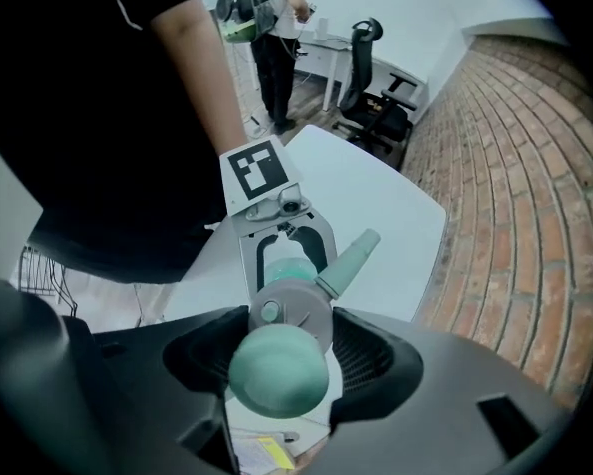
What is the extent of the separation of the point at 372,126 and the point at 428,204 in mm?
852

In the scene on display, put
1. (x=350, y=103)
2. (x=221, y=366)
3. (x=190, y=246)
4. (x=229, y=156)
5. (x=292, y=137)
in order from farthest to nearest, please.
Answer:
1. (x=292, y=137)
2. (x=350, y=103)
3. (x=190, y=246)
4. (x=229, y=156)
5. (x=221, y=366)

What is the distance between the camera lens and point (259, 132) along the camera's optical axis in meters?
1.349

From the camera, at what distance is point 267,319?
3.48 inches

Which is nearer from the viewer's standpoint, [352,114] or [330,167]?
[330,167]

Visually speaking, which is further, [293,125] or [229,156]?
[293,125]

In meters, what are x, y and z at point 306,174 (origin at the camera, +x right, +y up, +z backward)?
(0.030, 0.185, -0.423)

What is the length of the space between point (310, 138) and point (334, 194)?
0.749 feet

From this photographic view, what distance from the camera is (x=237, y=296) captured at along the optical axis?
0.339 m

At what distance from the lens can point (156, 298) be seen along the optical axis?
988mm

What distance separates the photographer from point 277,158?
14.6 cm

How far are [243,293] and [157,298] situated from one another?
1.342 m

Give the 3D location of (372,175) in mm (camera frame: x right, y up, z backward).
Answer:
(239, 194, -426)

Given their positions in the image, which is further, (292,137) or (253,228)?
(292,137)

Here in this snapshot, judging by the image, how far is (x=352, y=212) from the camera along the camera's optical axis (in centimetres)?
39.8

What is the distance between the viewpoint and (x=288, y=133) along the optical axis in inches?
53.03

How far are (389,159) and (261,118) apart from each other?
1.434m

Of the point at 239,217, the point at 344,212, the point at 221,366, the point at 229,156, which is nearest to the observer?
the point at 221,366

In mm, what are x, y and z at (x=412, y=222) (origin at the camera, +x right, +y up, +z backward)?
(351, 44, -394)

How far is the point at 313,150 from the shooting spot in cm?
44.4

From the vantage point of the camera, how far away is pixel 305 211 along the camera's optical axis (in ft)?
0.574

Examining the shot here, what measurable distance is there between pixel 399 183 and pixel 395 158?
124.9 cm

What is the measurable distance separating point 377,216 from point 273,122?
161.2 centimetres
